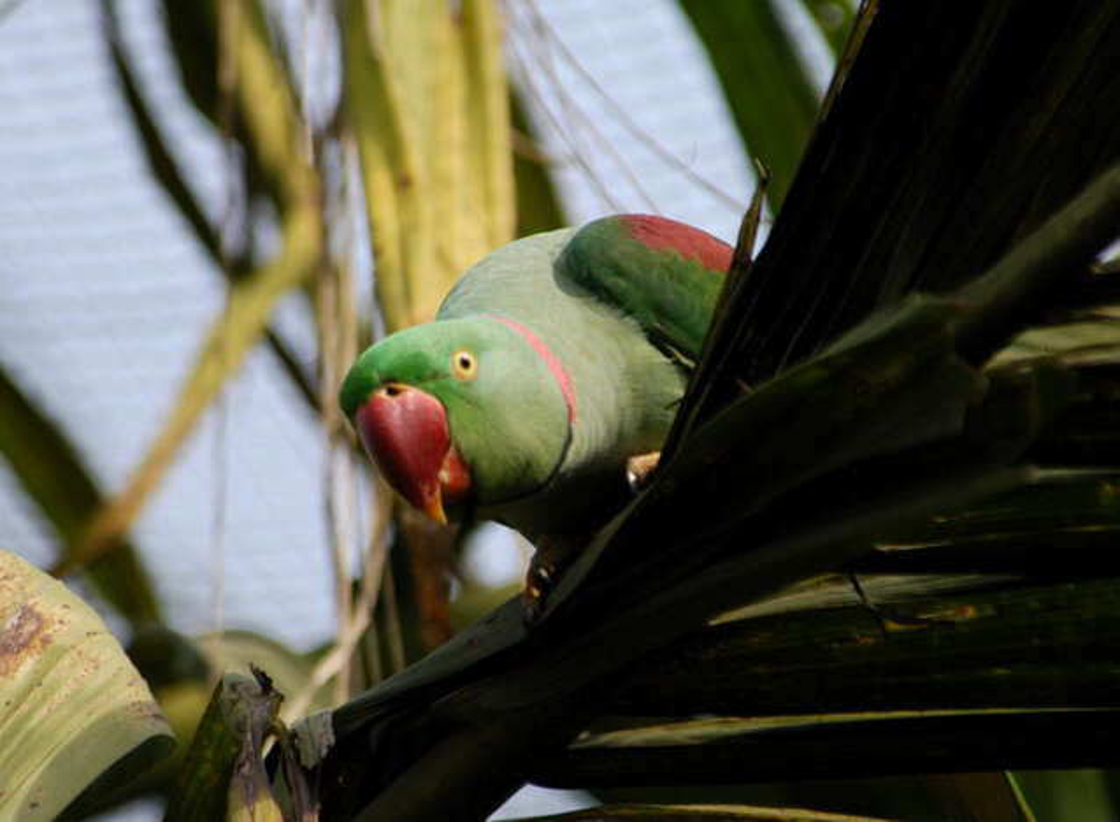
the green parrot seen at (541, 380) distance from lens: 629 mm.
